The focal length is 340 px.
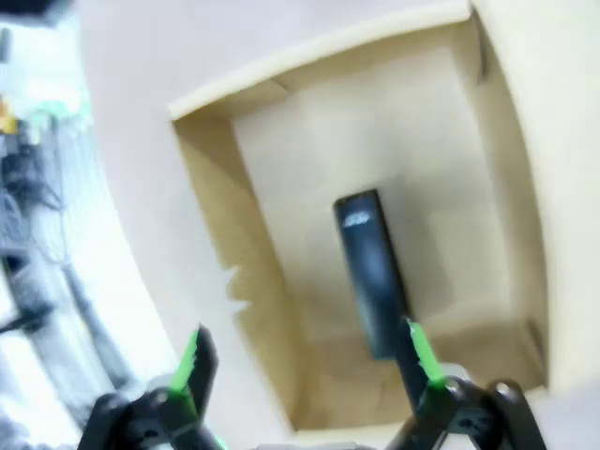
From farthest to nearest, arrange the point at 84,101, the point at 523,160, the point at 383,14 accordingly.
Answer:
the point at 84,101, the point at 383,14, the point at 523,160

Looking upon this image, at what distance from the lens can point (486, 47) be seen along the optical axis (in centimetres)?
14.0

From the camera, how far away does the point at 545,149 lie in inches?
5.21

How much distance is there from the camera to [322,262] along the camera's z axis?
271mm

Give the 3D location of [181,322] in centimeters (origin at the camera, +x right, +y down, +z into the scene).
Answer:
(-12.2, 9.1, 32.9)

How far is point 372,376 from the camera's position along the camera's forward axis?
263mm

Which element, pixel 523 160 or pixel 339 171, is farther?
pixel 339 171

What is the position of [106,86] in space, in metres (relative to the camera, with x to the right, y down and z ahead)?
(-0.203, -0.155, 0.295)

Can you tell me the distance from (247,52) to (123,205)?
196 mm

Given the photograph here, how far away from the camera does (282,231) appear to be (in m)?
0.276

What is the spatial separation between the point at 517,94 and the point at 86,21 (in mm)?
425

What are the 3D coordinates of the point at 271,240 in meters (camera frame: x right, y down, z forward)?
(-0.023, 0.005, 0.279)

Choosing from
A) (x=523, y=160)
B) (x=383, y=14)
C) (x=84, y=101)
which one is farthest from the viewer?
(x=84, y=101)

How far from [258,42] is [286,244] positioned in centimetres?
16.7

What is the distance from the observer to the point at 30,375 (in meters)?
0.575

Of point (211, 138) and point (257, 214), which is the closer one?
point (211, 138)

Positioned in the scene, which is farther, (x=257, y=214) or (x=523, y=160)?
(x=257, y=214)

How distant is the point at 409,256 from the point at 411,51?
0.503ft

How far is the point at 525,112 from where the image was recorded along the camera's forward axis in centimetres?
13.1

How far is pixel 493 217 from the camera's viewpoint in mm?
226

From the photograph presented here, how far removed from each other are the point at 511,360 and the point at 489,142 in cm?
16.2

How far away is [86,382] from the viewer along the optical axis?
649 mm

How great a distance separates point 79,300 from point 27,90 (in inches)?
16.23
